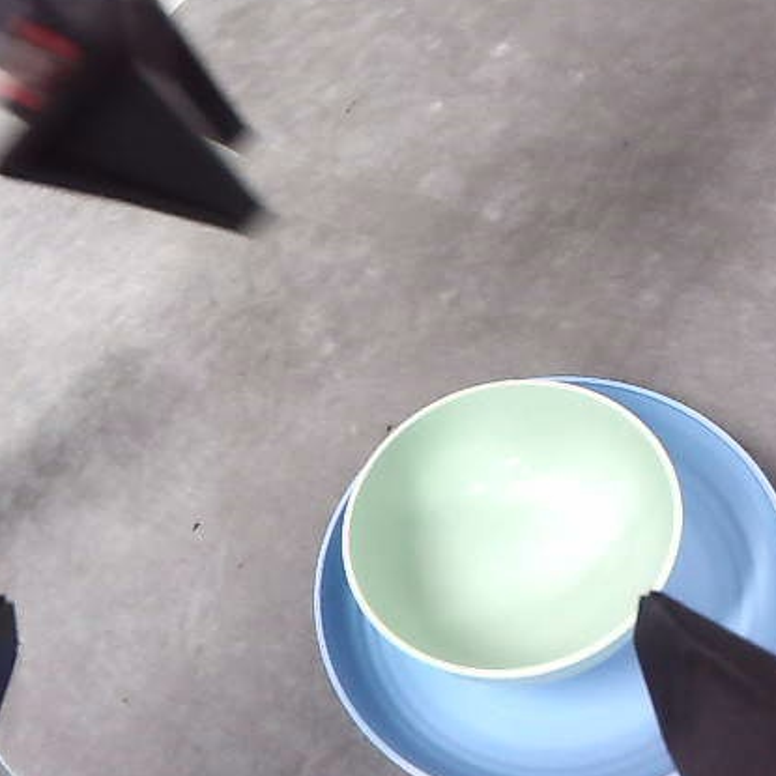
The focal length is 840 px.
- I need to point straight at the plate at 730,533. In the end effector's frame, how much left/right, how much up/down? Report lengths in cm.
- Right 16.8 cm, then down 10.0 cm.
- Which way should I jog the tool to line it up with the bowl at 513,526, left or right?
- Right.
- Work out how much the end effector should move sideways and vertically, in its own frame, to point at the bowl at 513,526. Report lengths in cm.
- Right 8.7 cm, then down 11.7 cm.
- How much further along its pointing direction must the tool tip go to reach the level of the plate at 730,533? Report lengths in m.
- About 0.206 m.
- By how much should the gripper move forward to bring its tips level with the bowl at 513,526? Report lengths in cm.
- About 24.3 cm.
